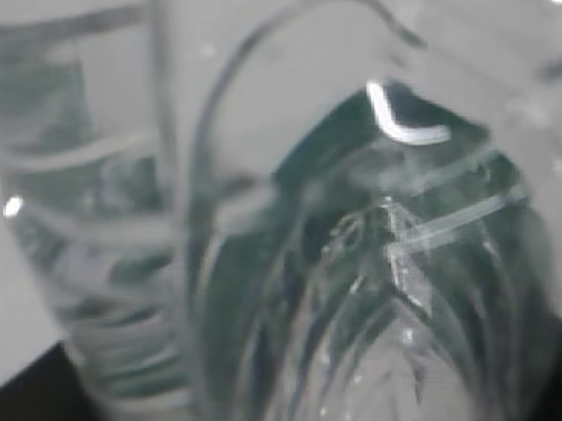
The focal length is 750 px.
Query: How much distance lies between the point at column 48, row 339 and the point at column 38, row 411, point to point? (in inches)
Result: About 12.6 inches.
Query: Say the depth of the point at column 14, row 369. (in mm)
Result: About 364 millimeters.
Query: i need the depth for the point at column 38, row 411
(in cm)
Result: About 7.9 centimeters.
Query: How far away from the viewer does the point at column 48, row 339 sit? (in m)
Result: About 0.385 meters.
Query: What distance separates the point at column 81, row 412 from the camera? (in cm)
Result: About 7.9 centimeters.
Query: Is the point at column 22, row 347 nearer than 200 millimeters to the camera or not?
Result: Nope.
